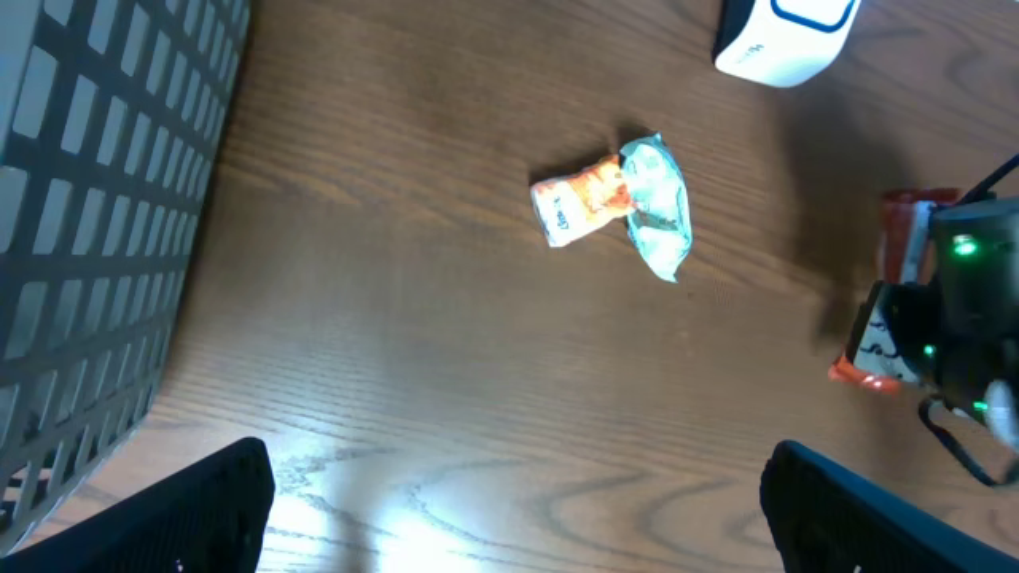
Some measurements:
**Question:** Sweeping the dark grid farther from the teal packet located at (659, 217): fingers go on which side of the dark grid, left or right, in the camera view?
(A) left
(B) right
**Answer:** (B) right

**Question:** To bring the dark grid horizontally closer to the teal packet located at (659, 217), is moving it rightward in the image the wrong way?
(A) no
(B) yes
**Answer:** (A) no

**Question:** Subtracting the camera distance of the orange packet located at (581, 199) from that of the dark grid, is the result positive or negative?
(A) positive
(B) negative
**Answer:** (B) negative

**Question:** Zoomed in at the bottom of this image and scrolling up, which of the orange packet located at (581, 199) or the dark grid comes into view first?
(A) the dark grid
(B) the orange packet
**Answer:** (A) the dark grid

